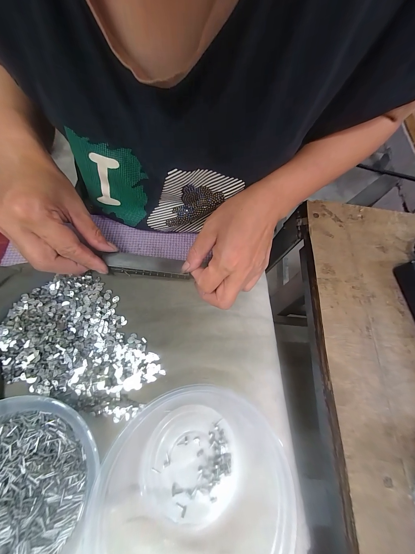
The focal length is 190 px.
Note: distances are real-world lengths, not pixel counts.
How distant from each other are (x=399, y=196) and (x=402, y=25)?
449 mm

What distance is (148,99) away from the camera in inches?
5.98

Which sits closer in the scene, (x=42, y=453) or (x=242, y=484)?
(x=42, y=453)

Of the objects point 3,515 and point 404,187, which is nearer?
point 3,515

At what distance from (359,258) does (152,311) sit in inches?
10.15

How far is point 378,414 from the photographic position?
0.179m

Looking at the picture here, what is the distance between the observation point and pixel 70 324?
0.642 feet

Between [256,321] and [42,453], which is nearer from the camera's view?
[42,453]

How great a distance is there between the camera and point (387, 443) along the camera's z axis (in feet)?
0.564

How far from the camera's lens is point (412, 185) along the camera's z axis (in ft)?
1.359

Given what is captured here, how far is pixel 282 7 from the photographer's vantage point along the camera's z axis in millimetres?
107

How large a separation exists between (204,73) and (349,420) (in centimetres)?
30.2

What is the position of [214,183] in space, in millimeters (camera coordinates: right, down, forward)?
(7, -91, 191)

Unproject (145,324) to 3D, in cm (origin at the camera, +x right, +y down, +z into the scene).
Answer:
(-6.8, 5.2, 21.1)

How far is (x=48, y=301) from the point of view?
201 millimetres

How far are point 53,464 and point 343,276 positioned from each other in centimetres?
31.7

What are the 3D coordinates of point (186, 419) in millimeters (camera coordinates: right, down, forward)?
(-21, 140, 190)

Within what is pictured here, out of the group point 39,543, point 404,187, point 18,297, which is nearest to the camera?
point 39,543

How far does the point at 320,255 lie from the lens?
0.234 meters

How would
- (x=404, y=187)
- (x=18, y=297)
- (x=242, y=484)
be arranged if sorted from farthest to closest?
(x=404, y=187)
(x=18, y=297)
(x=242, y=484)

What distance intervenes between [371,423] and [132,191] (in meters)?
0.328

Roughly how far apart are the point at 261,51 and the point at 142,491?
33.6 cm

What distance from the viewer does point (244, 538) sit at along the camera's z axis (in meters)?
0.161
